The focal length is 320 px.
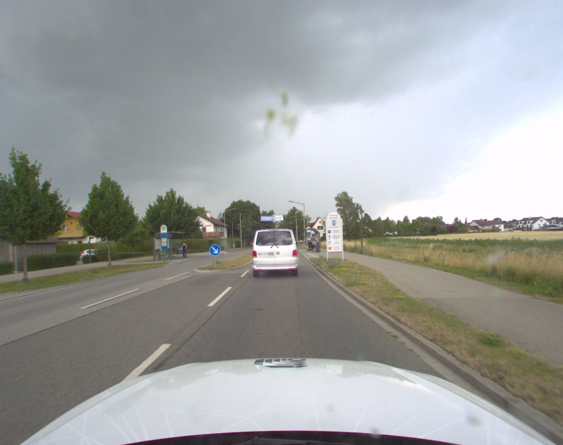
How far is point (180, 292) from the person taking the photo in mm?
9464

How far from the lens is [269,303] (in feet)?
24.7

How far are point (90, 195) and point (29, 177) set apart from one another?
698 cm

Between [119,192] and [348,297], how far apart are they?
68.9 ft

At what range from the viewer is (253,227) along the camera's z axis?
70.6 m

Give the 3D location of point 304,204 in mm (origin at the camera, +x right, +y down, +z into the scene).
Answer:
(2940, -2173, 41598)

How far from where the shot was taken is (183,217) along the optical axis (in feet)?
108

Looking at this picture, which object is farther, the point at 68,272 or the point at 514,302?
the point at 68,272

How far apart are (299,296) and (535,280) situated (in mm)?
6356

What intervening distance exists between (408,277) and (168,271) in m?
12.6

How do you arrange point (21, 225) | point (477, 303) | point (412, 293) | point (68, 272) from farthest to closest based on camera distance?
point (68, 272), point (21, 225), point (412, 293), point (477, 303)

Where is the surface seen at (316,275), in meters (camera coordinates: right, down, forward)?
(1.40, 2.15, 12.76)

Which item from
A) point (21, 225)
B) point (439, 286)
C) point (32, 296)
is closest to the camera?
point (439, 286)

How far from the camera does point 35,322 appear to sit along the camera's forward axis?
6.25 m

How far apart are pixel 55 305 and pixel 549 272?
1316cm

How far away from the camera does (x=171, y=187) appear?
34234mm

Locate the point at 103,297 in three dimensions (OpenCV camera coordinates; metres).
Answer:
(-5.19, 2.16, 9.03)

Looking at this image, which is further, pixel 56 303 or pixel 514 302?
pixel 56 303

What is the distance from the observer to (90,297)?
9282mm

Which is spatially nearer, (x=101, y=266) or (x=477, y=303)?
(x=477, y=303)

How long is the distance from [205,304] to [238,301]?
829mm

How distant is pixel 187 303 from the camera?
7.64m

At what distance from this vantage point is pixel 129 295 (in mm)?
9083
